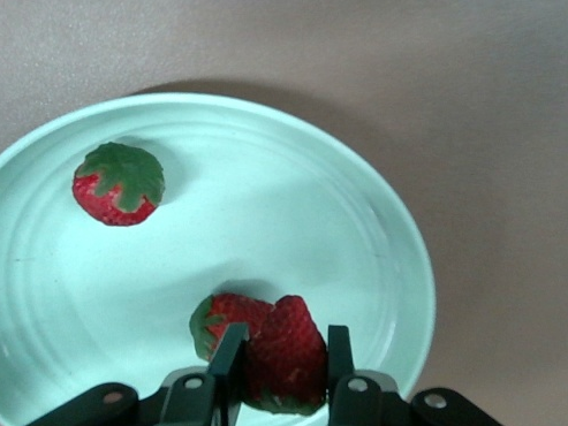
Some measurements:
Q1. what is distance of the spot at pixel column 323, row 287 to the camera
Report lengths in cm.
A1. It's about 20.8 cm away.

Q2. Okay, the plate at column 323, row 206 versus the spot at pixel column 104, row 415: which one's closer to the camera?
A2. That would be the spot at pixel column 104, row 415.

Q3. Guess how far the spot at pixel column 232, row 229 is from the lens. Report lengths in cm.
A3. I'd estimate 19.6 cm.

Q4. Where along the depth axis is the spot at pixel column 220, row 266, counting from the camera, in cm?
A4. Depth: 20.3 cm.

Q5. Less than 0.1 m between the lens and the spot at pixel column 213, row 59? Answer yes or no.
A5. no

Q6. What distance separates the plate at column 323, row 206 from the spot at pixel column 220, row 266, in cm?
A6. ~5.4 cm

